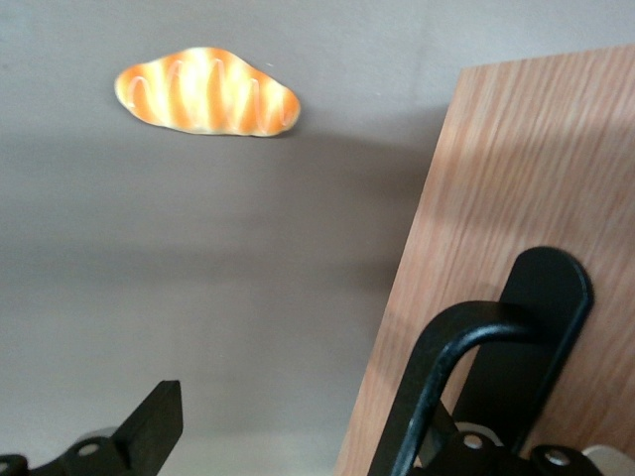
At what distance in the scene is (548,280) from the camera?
0.123 meters

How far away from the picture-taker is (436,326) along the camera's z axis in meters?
0.124

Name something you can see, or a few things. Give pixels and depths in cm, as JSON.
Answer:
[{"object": "orange striped bread roll", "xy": [206, 91], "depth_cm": 28.0}, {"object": "handle", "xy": [446, 368], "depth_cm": 11.6}]

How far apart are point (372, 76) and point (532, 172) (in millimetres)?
231

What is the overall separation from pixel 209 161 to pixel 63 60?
0.126 metres

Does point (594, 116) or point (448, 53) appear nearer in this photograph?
point (594, 116)

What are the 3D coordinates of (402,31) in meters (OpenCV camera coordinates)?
(0.069, -0.181, 0.325)

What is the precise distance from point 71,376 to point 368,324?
306 millimetres

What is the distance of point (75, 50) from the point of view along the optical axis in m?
0.287

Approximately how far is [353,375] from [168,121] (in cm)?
32.8

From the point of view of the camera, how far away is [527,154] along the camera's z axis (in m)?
0.141

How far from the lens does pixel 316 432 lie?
0.464 meters

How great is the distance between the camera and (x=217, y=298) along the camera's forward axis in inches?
14.92

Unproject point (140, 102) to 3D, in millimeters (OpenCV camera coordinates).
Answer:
(-132, -104, 281)

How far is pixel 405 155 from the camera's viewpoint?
1.193ft

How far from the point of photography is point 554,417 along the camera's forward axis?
4.62 inches

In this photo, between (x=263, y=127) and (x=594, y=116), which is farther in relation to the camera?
(x=263, y=127)

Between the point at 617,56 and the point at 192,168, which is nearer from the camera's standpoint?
the point at 617,56
